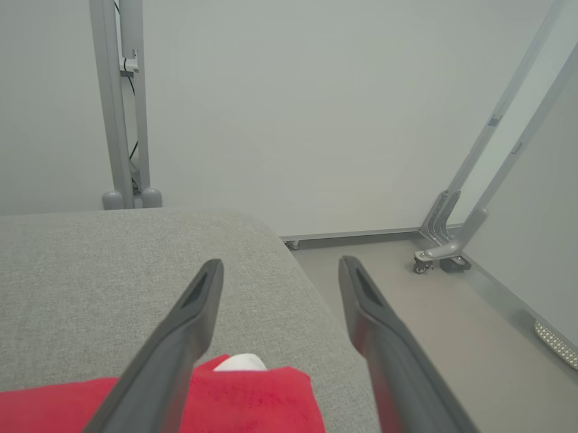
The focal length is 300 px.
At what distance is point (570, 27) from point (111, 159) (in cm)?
100.4

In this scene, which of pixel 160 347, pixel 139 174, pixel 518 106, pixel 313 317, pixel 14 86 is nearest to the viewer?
pixel 160 347

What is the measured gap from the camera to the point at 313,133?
66.9 cm

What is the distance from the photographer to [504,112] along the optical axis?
805 millimetres

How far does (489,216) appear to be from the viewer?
76.6 cm

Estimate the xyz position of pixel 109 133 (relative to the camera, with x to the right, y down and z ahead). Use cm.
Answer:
(-32.2, -14.9, 51.5)

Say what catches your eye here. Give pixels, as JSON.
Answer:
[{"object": "floor", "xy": [451, 337]}, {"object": "garment", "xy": [247, 399]}]

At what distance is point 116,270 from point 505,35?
2.959 feet

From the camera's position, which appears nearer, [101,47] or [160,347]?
[160,347]

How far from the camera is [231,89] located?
549 mm

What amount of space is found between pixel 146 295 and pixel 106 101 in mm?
401

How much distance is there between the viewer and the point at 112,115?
19.69 inches

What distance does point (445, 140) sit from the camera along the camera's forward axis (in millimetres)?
817

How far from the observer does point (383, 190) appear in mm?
860

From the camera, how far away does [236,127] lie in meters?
0.598

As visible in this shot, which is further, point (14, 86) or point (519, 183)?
point (519, 183)

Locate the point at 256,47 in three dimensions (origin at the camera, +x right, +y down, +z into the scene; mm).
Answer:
(-58, -301, 519)

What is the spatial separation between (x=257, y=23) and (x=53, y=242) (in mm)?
453
